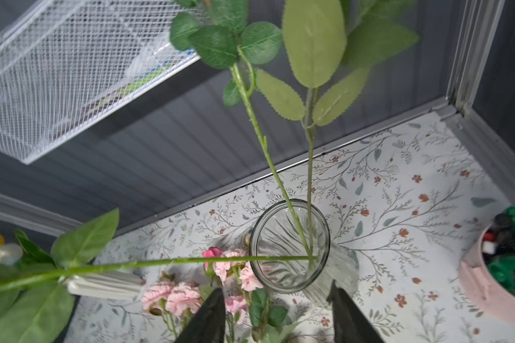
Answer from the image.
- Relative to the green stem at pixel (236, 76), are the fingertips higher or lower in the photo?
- Lower.
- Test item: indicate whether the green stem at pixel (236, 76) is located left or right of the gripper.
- Left.
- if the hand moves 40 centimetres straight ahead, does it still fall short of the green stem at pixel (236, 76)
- No.
